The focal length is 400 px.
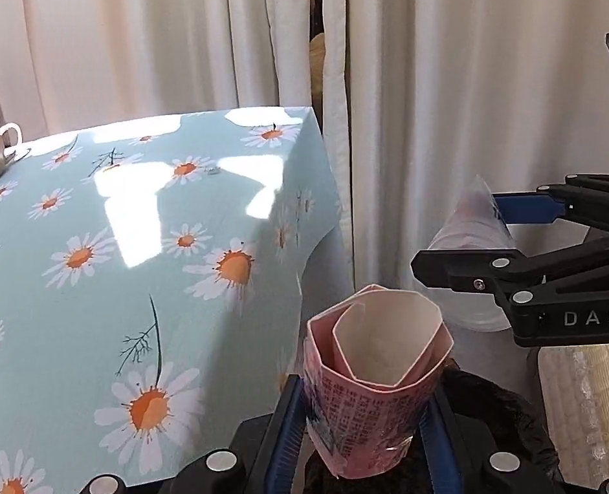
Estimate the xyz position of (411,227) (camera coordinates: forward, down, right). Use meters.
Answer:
(0.930, -0.048, 0.254)

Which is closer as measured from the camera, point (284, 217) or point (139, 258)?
point (139, 258)

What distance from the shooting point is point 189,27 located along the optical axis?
75.3cm

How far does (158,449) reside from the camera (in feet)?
0.514

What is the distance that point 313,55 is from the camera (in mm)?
752

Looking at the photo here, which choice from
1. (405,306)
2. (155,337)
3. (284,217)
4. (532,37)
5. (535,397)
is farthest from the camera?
(535,397)

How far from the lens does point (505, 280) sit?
0.456ft

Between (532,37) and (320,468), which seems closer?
(320,468)

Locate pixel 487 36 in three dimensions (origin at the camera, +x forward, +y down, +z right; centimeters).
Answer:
(66.4, -43.9, 34.8)

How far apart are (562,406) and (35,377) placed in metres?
0.810

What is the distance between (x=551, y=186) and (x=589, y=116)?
2.297 ft

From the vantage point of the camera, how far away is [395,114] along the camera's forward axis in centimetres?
77.0

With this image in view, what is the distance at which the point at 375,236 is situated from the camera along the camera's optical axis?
0.923 meters

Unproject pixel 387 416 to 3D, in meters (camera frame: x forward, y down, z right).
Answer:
(0.091, 0.042, 0.020)

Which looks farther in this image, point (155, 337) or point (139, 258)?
point (139, 258)

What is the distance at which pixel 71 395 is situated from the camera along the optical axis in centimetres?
18.1

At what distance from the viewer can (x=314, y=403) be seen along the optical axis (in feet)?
0.340

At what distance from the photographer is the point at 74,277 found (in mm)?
257

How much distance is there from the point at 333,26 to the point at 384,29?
3.79 inches

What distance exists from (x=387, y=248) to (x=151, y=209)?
0.762 metres

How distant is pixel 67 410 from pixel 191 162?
0.260 meters

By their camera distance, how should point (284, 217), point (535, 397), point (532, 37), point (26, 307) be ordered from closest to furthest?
1. point (26, 307)
2. point (284, 217)
3. point (532, 37)
4. point (535, 397)

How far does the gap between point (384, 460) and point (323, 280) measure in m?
0.504
